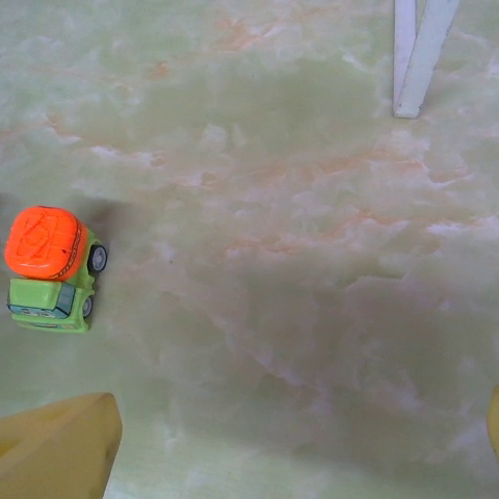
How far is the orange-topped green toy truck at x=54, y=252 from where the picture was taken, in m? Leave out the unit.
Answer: 0.159
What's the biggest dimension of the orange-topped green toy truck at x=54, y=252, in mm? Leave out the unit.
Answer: 53
